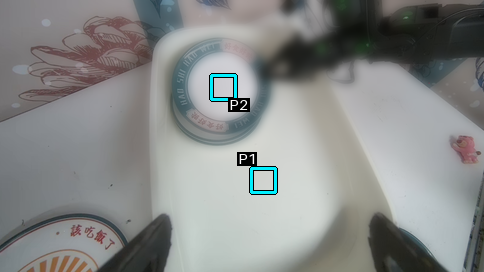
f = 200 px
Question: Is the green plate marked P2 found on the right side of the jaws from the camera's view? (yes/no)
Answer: No

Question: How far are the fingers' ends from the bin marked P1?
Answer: 285 millimetres

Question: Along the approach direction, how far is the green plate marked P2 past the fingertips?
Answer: 310 millimetres

